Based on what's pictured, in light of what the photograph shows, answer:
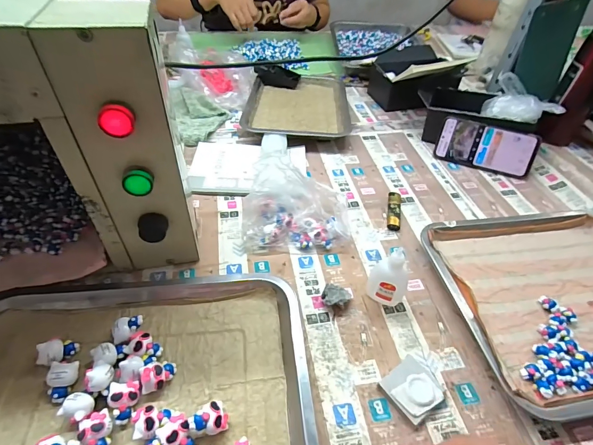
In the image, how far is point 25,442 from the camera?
0.988ft

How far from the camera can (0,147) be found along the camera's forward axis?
0.51m

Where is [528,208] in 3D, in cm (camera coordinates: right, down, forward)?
(37.6, -2.2, 56.0)

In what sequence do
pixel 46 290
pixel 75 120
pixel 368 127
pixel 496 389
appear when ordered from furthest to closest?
pixel 368 127
pixel 46 290
pixel 496 389
pixel 75 120

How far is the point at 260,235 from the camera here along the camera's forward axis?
46.9cm

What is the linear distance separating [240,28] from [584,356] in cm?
98.0

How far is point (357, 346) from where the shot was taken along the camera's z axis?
386 millimetres

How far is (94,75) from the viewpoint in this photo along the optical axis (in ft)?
0.90

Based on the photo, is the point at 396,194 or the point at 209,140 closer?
the point at 396,194

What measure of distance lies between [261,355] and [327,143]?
1.407ft

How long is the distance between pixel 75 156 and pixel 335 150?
441 mm

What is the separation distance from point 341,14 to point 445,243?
2.00m

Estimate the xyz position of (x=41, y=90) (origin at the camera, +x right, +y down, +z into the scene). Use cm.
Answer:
(-20.2, -10.4, 27.4)

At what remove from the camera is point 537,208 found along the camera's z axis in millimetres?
559

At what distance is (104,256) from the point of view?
16.50 inches

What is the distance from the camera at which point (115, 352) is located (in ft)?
1.14

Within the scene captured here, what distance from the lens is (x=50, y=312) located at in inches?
15.41

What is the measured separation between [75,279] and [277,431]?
293 mm

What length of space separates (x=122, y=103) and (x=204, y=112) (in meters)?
0.42

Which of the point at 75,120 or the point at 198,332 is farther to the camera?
the point at 198,332

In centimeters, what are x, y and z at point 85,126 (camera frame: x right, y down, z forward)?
(-18.5, -8.4, 30.3)

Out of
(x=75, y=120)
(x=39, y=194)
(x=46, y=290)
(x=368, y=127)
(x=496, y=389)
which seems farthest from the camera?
(x=368, y=127)

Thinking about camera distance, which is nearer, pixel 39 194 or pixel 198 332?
pixel 198 332
